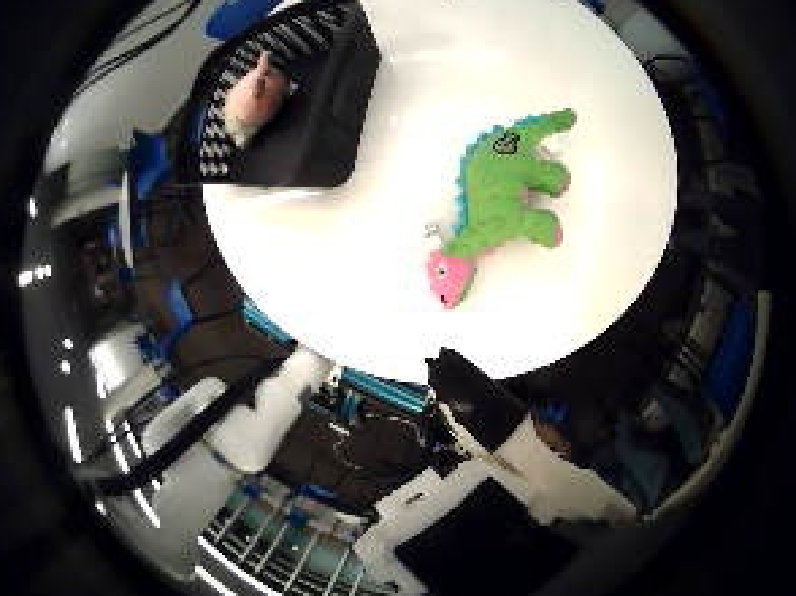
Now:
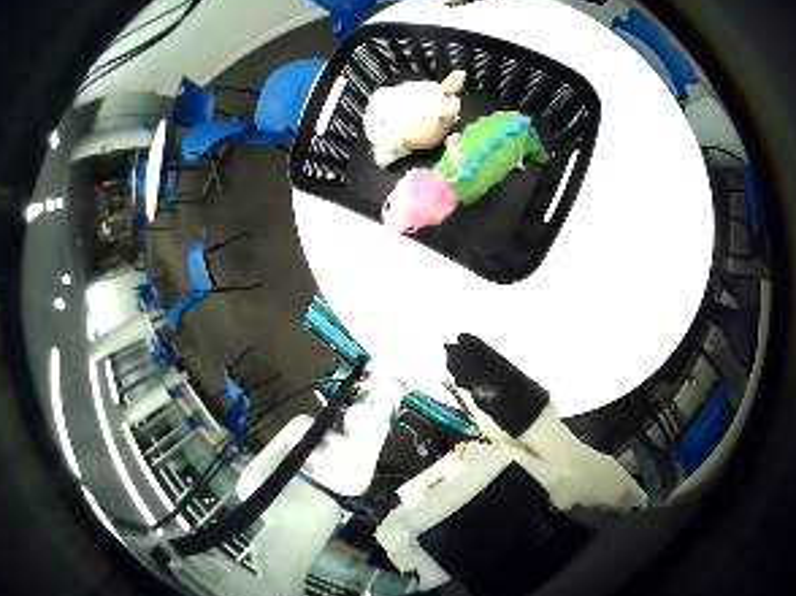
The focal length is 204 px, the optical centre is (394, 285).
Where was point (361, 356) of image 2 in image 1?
[291, 340]
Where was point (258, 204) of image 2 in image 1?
hidden
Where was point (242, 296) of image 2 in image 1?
[225, 321]
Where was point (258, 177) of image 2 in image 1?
hidden
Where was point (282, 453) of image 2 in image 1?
[184, 420]
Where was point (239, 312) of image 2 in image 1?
[228, 340]
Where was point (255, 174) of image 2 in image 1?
hidden
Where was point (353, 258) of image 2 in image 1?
[248, 237]
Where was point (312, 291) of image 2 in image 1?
hidden
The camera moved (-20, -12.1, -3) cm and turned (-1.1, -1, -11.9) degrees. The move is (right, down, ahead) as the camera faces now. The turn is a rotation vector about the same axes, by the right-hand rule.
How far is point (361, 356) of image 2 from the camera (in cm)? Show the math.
Match in image 1: (291, 340)
Lens distortion: too large to triangulate
Estimated depth ~ 55.4 cm
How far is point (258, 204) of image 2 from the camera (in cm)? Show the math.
Match in image 1: hidden, so can't triangulate
Estimated depth ~ 154.6 cm
